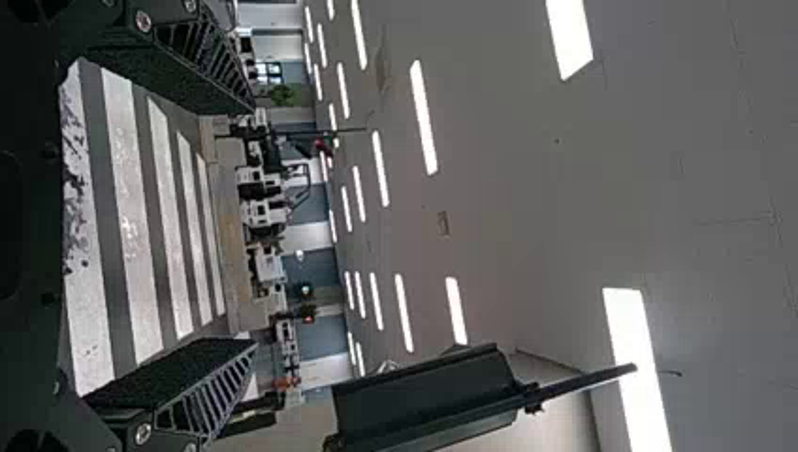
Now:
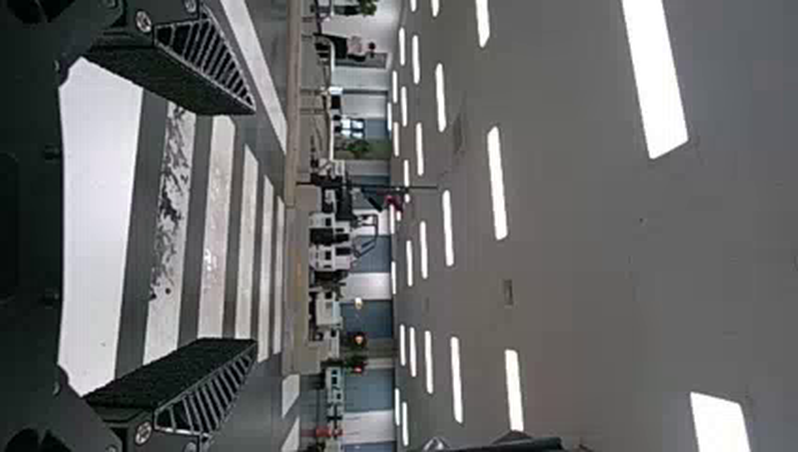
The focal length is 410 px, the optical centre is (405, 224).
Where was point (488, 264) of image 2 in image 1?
[422, 200]
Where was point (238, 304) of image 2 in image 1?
[169, 270]
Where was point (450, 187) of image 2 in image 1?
[379, 127]
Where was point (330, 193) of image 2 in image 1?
[254, 144]
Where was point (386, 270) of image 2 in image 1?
[324, 218]
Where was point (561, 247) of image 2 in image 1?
[488, 174]
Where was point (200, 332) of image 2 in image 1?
[131, 303]
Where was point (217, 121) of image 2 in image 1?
[107, 71]
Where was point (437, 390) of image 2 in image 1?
[387, 326]
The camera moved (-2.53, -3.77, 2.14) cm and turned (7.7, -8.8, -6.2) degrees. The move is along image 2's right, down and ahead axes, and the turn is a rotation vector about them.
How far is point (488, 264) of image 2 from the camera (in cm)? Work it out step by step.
Match in image 1: (422, 200)
Lens distortion: small
Corrected for the turn = (422, 200) rotated by (-7.7, 8.8, 6.2) degrees = (486, 261)
Parallax in y = 261 − 264 = -3 px, too small to triangulate
Depth ≈ 497.4 cm
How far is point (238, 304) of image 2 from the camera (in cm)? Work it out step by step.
Match in image 1: (169, 270)
Lens distortion: small
Corrected for the turn = (169, 270) rotated by (-7.7, 8.8, 6.2) degrees = (237, 300)
Parallax in y = 300 − 304 = -4 px, too small to triangulate
Depth ≈ 385.0 cm
